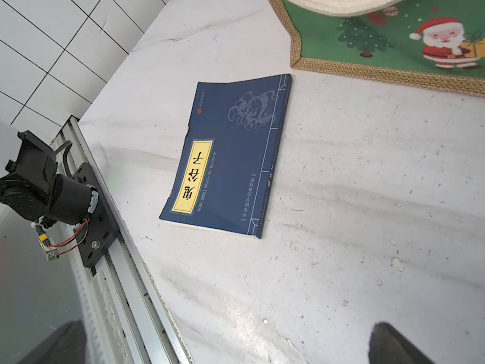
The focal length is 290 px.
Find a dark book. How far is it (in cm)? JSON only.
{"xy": [218, 198], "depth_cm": 32.5}
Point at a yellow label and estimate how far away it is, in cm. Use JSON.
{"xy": [201, 148], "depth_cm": 37.0}
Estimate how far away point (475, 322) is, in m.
0.182
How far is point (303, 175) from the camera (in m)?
0.290
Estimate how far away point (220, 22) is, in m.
0.488
